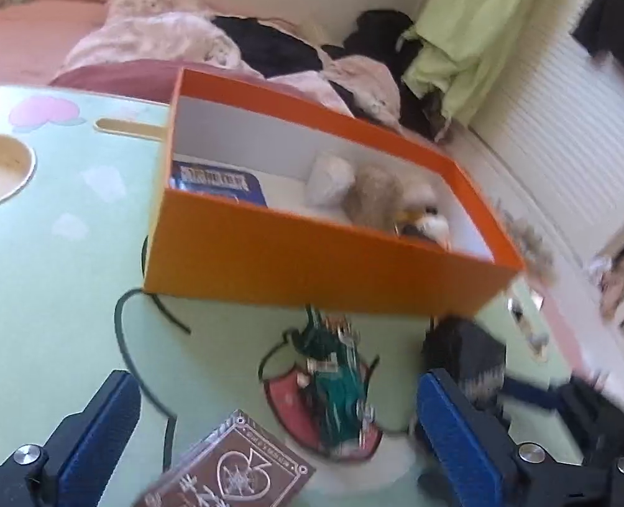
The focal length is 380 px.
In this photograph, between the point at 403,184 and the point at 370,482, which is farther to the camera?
the point at 403,184

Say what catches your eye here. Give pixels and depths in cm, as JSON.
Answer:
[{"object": "blue tin", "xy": [216, 178], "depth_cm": 21.9}, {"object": "orange box", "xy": [316, 262], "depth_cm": 18.8}, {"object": "green toy car", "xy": [334, 387], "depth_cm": 15.9}, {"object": "furry toy", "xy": [378, 193], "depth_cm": 27.6}, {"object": "brown box", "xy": [216, 496], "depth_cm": 10.9}]

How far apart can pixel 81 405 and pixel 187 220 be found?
0.294ft

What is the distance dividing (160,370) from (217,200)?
79 mm

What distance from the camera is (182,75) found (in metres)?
0.207

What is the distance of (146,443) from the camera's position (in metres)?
0.131

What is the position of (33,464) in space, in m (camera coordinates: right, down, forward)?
(-0.057, 0.044, 0.055)

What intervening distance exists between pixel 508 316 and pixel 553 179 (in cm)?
73.6

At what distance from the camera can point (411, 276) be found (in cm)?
21.4

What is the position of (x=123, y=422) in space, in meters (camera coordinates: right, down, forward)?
(-0.051, 0.046, 0.089)

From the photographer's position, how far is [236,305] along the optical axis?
0.197 metres

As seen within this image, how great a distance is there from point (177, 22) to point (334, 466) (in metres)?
0.657

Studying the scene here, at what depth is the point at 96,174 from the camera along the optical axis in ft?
0.691

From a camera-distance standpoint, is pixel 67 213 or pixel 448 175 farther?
pixel 448 175

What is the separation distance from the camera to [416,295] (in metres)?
0.232

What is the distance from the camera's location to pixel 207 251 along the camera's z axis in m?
0.166

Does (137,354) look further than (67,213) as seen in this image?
No

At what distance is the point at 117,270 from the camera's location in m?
0.178
